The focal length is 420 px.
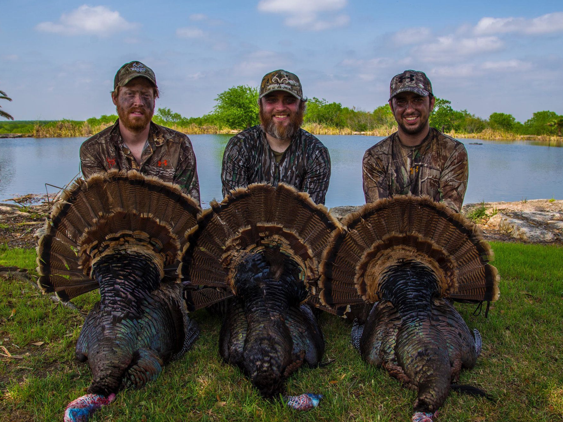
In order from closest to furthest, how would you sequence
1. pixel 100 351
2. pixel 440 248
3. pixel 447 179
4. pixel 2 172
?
pixel 100 351 < pixel 440 248 < pixel 447 179 < pixel 2 172

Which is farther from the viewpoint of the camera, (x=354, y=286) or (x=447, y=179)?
(x=447, y=179)

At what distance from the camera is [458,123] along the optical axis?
165 feet

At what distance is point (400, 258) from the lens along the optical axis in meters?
3.19

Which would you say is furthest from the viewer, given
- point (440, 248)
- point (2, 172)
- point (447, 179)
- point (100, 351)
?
point (2, 172)

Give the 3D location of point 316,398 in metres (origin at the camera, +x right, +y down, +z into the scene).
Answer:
(0.22, 1.19, 2.68)

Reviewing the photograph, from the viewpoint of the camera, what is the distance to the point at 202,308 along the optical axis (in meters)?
4.03

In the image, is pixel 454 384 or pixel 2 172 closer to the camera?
pixel 454 384

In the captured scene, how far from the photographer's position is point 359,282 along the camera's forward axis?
3.25 m

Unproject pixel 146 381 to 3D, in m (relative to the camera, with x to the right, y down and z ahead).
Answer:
(-0.88, 1.12, 2.79)

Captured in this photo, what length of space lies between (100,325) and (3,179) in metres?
13.9

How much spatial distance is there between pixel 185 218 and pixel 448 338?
2079mm

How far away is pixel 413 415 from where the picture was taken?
2.51 metres

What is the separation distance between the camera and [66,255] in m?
3.23

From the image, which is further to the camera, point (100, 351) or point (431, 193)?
point (431, 193)

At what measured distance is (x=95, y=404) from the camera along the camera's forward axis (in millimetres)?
2494

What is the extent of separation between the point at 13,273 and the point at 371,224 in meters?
4.04

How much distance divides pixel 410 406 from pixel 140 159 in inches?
131

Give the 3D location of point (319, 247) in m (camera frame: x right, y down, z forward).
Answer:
(0.30, 0.28, 3.31)

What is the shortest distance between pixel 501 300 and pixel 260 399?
9.54 ft

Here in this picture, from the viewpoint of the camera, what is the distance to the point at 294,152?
4.49 meters

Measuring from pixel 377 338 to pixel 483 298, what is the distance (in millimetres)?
833

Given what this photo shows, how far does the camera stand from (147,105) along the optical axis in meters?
4.29
